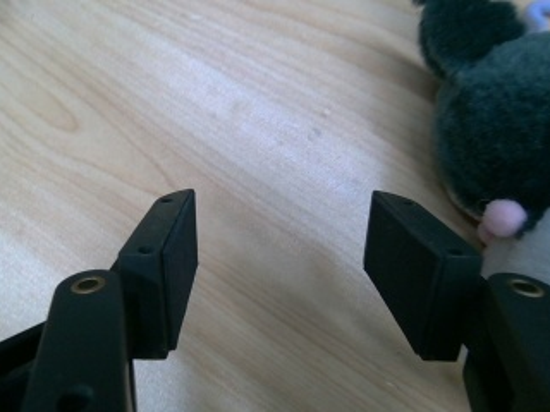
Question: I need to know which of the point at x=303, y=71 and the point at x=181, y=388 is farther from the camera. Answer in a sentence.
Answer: Ranking the point at x=303, y=71 and the point at x=181, y=388 by depth, the farther comes out as the point at x=303, y=71.

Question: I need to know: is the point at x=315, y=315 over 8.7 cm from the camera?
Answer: Yes.

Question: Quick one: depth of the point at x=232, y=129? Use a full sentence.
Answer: The distance from the camera to the point at x=232, y=129 comes out to 13.5 cm.

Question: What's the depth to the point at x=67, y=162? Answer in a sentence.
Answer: The point at x=67, y=162 appears at a camera distance of 12.7 cm.

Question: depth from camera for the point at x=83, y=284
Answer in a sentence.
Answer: The image puts the point at x=83, y=284 at a depth of 6.5 cm.

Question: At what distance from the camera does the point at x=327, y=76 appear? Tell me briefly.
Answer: The point at x=327, y=76 sits 14.3 cm from the camera.

